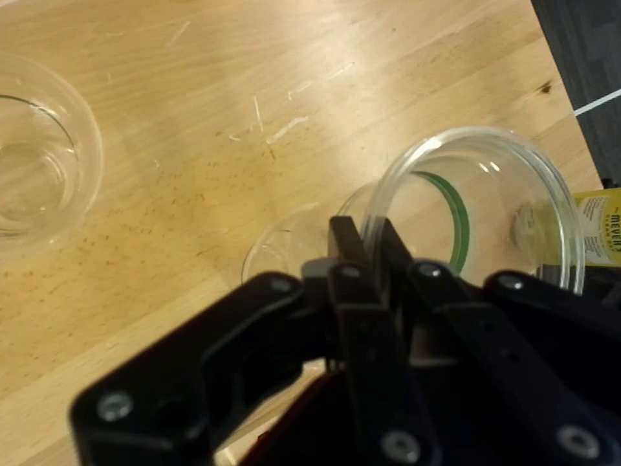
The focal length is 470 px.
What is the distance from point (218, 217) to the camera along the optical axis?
1.173 ft

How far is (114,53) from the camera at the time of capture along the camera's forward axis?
0.330 meters

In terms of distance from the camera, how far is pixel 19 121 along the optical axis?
0.304 m

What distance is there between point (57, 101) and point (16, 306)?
0.139m

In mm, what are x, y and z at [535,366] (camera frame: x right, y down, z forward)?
(39, 23, 85)

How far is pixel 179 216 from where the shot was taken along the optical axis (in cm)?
34.5

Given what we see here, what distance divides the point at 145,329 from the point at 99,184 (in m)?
0.107

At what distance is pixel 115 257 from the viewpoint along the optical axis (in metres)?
0.326

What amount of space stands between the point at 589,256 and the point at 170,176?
0.357 meters

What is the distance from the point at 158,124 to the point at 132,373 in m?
0.288

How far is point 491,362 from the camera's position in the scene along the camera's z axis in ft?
0.282

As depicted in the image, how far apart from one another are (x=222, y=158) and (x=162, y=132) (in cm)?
4.8

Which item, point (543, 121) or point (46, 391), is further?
point (543, 121)

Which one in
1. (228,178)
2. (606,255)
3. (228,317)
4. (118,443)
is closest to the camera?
(118,443)

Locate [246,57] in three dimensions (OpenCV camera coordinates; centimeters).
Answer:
(-5.0, -13.7, 37.1)

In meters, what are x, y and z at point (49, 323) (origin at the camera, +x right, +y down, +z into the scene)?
(-0.174, 0.061, 0.308)

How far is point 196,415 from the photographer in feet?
0.254

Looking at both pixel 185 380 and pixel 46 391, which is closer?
pixel 185 380

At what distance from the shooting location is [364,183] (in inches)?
16.25

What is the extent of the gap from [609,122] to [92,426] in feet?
7.670

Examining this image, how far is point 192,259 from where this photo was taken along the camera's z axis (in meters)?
0.349

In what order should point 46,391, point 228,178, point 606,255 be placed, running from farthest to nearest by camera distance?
1. point 606,255
2. point 228,178
3. point 46,391
